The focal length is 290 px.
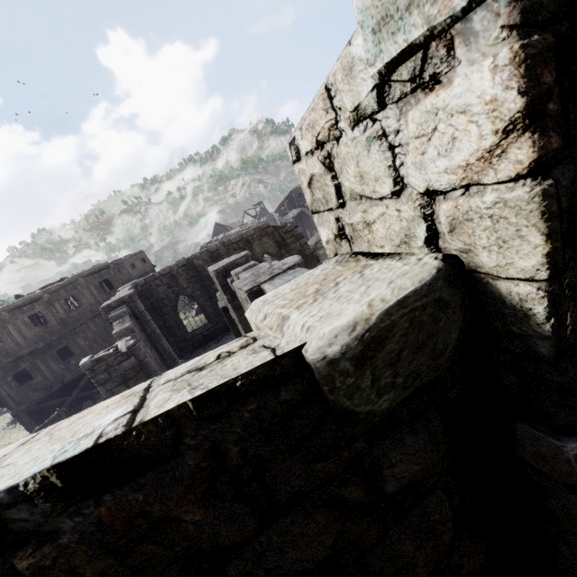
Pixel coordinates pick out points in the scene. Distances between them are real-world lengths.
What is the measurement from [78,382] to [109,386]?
15.9 m

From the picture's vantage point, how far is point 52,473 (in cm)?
76

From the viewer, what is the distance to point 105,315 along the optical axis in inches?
545

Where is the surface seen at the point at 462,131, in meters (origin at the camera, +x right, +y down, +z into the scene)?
(0.53, -0.48, 0.88)

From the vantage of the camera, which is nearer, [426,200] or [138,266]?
[426,200]

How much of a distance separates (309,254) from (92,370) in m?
16.8

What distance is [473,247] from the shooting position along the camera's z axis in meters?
1.04

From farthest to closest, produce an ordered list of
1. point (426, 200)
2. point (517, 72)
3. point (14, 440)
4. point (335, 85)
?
1. point (14, 440)
2. point (335, 85)
3. point (426, 200)
4. point (517, 72)

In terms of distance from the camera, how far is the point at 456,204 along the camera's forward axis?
1.01 m

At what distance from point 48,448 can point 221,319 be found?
20.7 metres

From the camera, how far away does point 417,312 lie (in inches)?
41.1

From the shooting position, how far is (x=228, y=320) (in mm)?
14344

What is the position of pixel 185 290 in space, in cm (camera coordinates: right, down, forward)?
(-709, 15, 1983)

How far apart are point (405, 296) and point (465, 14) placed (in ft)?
2.54

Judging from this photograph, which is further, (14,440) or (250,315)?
(14,440)

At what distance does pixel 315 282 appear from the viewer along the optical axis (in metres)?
1.44

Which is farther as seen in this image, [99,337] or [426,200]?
[99,337]

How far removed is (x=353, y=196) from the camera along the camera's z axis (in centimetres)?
146

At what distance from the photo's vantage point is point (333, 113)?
130cm

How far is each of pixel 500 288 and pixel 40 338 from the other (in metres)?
24.6

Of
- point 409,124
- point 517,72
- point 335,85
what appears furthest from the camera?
point 335,85

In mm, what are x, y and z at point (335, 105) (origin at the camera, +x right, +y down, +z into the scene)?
(208, -802, 1268)

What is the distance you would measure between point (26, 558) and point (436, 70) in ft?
5.83
